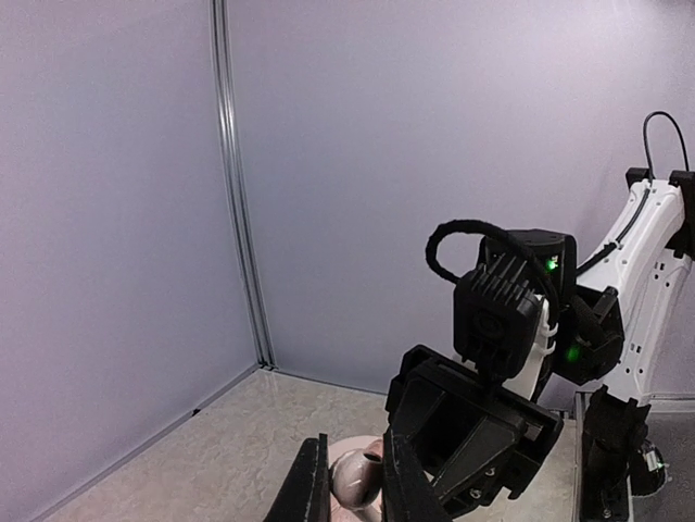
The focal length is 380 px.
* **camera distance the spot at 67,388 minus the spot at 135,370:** -129 mm
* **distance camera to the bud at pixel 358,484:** 89 mm
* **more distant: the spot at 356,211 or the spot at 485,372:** the spot at 356,211
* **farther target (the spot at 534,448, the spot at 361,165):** the spot at 361,165
